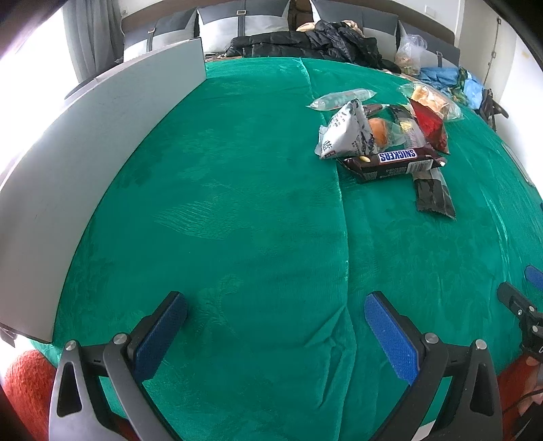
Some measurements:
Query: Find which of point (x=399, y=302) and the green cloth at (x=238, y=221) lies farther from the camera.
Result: The green cloth at (x=238, y=221).
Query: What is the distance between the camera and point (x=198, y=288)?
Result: 117mm.
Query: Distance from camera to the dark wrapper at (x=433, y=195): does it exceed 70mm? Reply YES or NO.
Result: YES.
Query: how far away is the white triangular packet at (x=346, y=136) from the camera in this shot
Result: 155mm.
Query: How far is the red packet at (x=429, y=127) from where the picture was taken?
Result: 152mm.
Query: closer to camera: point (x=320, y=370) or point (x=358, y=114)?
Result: Point (x=320, y=370).
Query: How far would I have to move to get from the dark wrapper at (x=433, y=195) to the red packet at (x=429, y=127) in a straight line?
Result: 80mm.
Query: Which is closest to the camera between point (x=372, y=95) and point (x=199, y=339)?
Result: Point (x=199, y=339).
